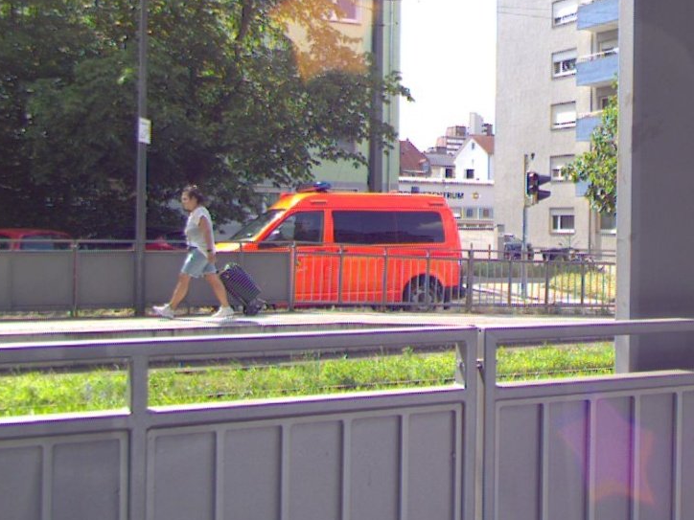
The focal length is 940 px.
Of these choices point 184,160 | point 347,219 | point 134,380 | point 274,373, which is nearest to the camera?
point 134,380

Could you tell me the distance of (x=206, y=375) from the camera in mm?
9118

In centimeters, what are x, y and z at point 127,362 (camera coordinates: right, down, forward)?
(-224, 102, 1046)

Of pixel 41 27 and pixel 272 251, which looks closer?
pixel 272 251

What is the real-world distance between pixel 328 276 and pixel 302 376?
7.13m

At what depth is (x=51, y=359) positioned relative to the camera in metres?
10.5

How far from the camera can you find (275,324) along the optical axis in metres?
11.3

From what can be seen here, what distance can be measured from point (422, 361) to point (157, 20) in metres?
16.5

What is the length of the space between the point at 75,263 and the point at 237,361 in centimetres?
321

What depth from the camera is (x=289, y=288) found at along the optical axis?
1397 centimetres

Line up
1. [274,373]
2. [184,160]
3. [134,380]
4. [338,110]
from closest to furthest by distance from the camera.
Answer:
[134,380] → [274,373] → [338,110] → [184,160]

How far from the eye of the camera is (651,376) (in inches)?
344

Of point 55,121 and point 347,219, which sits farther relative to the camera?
point 55,121

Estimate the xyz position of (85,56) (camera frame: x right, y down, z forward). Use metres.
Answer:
(-5.23, -4.00, 20.25)

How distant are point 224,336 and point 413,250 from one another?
4.28m

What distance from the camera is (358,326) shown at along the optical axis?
11592mm

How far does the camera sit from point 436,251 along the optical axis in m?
14.6

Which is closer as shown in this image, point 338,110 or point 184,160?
point 338,110

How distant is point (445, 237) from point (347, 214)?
1772mm

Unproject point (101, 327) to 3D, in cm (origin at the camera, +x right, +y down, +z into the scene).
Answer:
(-255, 69, 1064)

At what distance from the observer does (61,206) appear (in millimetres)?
24602

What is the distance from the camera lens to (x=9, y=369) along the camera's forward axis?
9.75 metres

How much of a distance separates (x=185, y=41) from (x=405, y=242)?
9.22 meters
